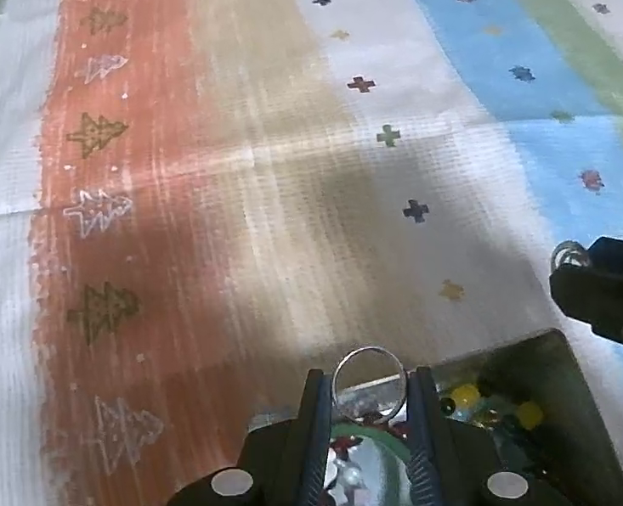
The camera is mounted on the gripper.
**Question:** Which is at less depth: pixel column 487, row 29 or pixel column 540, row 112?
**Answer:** pixel column 540, row 112

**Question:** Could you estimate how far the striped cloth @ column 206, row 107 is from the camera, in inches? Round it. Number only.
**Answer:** 14

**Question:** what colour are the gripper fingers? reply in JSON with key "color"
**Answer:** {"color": "black"}

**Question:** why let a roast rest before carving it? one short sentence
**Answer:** Resting lets the juices settle back into the meat so less runs out when it's cut.

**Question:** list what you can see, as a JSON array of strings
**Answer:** ["striped cloth", "black gripper fingers", "metal ring", "tray", "beads and small trinkets"]

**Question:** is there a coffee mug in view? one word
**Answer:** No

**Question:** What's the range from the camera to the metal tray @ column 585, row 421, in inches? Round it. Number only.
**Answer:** 8

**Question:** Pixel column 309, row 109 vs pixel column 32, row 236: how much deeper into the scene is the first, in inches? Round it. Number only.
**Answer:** 3

